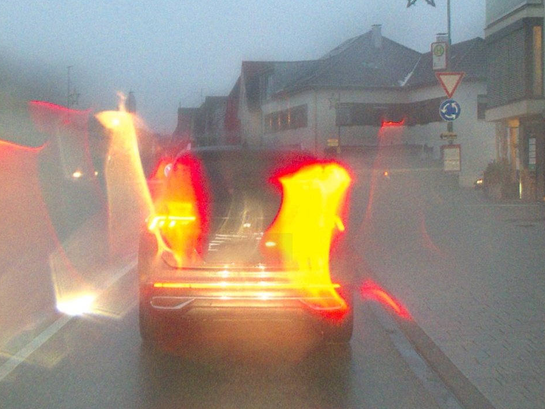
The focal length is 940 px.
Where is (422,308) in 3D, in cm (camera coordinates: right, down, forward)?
(153, 100, 974)

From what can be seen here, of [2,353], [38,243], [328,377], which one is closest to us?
[328,377]

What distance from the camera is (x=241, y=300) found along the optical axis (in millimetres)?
7138

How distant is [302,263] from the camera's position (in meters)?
7.21

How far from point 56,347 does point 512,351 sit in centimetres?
364

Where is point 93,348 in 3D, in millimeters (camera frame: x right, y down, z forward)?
(-1451, 1111, 7556)

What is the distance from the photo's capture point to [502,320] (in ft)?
29.1

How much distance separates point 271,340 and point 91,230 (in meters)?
12.9

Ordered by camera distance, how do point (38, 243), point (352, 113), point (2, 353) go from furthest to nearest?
point (352, 113) > point (38, 243) > point (2, 353)

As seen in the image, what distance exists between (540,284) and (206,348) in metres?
5.11

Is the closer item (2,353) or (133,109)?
(2,353)

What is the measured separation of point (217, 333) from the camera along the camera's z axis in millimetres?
7162

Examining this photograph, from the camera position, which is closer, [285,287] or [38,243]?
[285,287]

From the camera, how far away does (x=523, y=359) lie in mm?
7347

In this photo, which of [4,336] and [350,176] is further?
[4,336]

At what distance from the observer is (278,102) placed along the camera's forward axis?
717cm

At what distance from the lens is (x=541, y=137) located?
33746mm

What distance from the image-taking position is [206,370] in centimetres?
709

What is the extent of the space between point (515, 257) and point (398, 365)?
22.6 ft

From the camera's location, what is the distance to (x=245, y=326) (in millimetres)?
7132

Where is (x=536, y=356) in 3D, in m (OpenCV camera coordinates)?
(2.01, 1.10, 7.36)

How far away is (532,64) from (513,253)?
2024 centimetres

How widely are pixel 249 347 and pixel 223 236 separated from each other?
857 millimetres
